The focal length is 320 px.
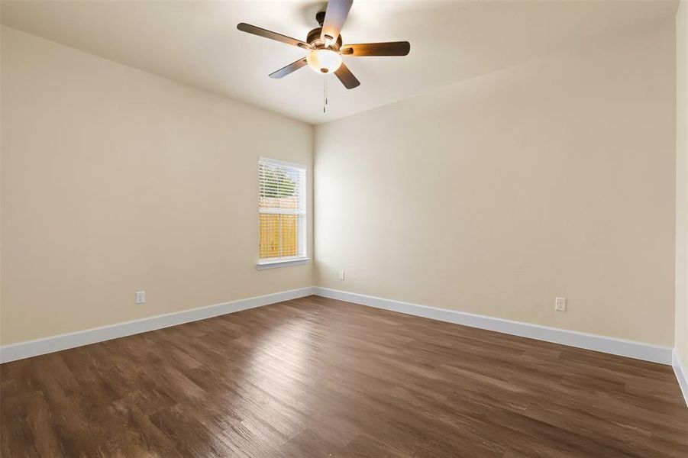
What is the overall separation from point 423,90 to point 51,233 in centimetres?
396

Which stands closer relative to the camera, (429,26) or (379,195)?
(429,26)

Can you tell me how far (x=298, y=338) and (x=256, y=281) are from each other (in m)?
1.46

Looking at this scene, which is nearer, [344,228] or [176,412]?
[176,412]

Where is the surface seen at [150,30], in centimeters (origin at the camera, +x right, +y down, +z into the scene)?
(-156, -160, 258)

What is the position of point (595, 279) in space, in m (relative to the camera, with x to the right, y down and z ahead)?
(2.19, 0.44, 2.79)

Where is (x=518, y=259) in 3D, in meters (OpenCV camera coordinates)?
(1.74, 0.31, 3.19)

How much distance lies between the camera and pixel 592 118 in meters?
2.80

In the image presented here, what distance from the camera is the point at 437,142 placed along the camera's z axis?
374 centimetres

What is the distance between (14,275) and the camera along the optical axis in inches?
101

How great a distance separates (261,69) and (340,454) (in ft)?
10.6

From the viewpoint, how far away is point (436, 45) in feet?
9.14

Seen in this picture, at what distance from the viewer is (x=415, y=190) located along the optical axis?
155 inches

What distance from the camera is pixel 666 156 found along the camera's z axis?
250cm

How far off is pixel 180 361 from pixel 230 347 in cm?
42

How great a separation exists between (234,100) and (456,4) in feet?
9.20

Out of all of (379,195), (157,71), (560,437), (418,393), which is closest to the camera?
(560,437)

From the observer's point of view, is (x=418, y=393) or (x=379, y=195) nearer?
(x=418, y=393)

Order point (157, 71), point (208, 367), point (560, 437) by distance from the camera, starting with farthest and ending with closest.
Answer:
1. point (157, 71)
2. point (208, 367)
3. point (560, 437)

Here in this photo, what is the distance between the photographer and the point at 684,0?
2129 mm

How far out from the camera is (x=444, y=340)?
10.0 feet

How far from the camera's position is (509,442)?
159cm

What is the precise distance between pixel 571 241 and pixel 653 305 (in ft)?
2.40
